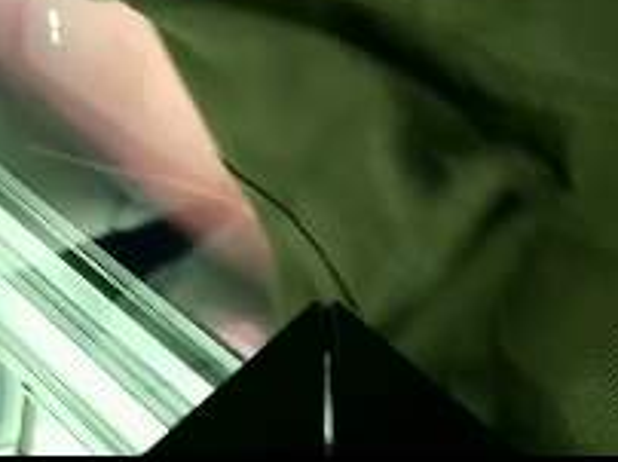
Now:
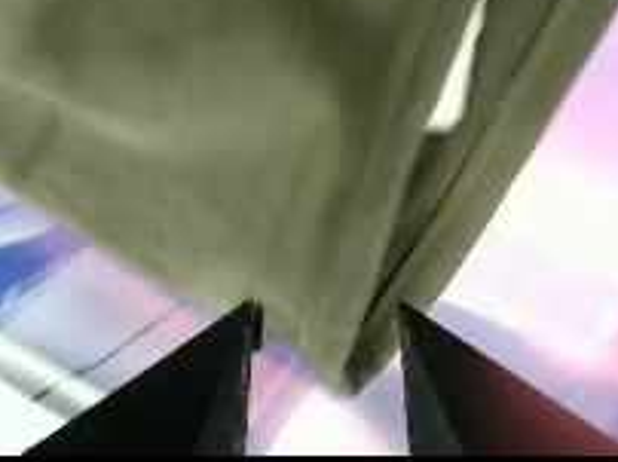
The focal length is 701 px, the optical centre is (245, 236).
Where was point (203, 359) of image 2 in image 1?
on the gripper
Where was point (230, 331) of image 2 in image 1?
on the gripper
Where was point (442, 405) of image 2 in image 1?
on the gripper
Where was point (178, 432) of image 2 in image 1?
on the gripper
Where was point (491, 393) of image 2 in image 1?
on the gripper
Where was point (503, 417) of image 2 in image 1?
on the gripper
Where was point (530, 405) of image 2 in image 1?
on the gripper
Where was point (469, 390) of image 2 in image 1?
on the gripper
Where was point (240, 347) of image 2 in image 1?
on the gripper
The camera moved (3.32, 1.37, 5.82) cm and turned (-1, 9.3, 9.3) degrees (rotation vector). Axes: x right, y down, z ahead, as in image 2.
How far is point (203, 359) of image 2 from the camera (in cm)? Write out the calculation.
Same point in image 1: it moves with the camera, so can't triangulate
Depth by eye ≈ 13.2 cm
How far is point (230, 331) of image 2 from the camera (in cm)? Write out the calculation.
Same point in image 1: it moves with the camera, so can't triangulate
Depth by eye ≈ 14.6 cm
